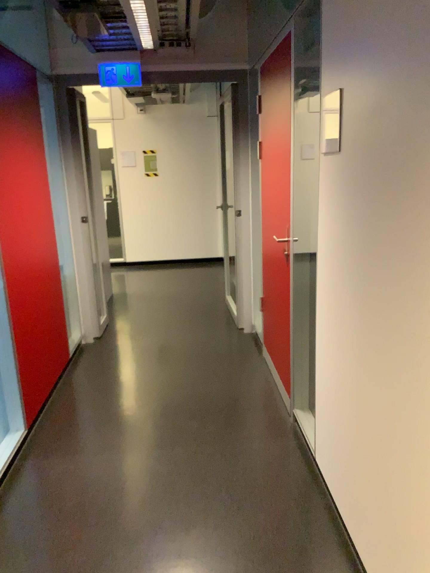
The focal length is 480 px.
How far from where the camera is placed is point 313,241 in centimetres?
234

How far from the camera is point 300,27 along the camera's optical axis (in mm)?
2262

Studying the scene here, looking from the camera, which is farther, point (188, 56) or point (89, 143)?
point (89, 143)

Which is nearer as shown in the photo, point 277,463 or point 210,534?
point 210,534

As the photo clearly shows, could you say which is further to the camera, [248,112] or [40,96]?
[248,112]

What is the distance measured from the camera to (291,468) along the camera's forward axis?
2338 millimetres

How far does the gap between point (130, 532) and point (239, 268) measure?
278 centimetres

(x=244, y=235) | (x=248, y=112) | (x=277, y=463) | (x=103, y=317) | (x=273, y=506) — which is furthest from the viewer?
(x=103, y=317)

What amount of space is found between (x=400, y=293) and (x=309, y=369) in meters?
1.35

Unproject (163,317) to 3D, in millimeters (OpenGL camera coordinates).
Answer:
(-501, -373, -4750)

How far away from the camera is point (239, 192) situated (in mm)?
4371

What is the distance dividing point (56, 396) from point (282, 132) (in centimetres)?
219

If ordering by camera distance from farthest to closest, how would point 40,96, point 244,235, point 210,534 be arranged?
point 244,235
point 40,96
point 210,534

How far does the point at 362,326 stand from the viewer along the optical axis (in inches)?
61.2

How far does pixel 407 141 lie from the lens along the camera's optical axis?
3.86ft

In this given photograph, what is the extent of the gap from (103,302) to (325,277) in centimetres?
292

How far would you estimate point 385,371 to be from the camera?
1388 millimetres

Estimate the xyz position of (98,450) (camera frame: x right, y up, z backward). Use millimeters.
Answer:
(-618, -908, -2564)

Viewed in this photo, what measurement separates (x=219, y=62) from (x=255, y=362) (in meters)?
2.32

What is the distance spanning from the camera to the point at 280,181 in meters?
2.66

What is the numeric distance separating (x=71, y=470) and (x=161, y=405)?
0.75 m

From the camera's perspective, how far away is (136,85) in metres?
3.73

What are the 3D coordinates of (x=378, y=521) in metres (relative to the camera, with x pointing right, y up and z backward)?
(0.51, -0.76, -1.50)
